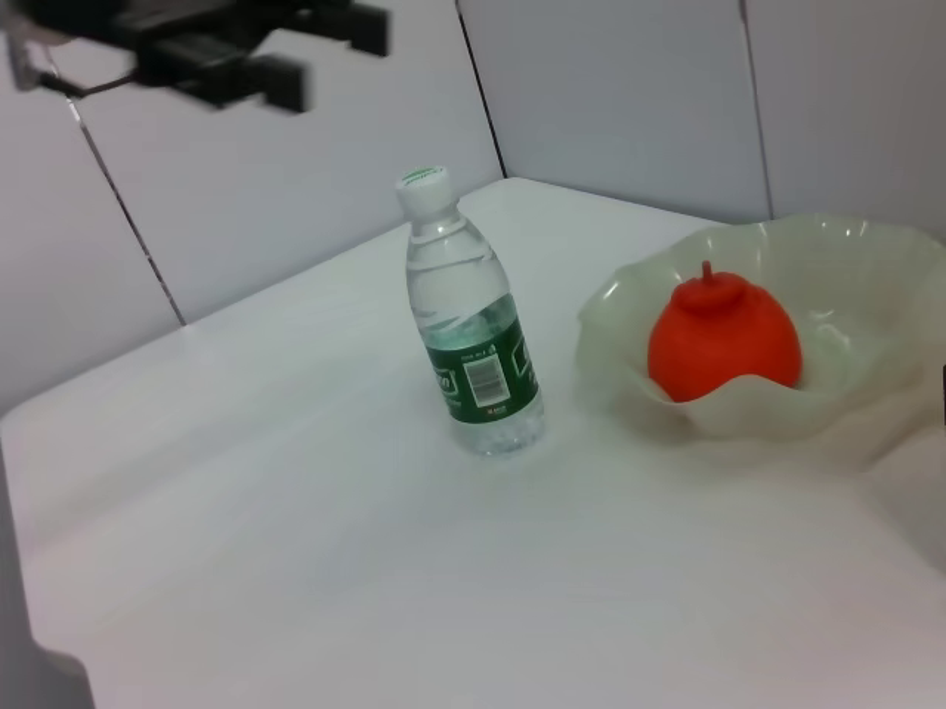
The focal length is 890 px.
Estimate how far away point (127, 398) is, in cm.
79.7
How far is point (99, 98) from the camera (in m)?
0.834
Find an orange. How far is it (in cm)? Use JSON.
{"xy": [726, 343], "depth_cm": 51.0}
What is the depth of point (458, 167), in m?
1.025
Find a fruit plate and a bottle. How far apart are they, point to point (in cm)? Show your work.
Fruit plate: at (827, 248), depth ≈ 58.2 cm
Bottle: at (473, 340), depth ≈ 51.4 cm
Gap across the image ≈ 23.5 cm
Depth gap = 58.2 - 51.4 = 6.8 cm
Distance = √(gap across the image² + depth gap²) = √(23.5² + 6.8²) = 24.5 cm
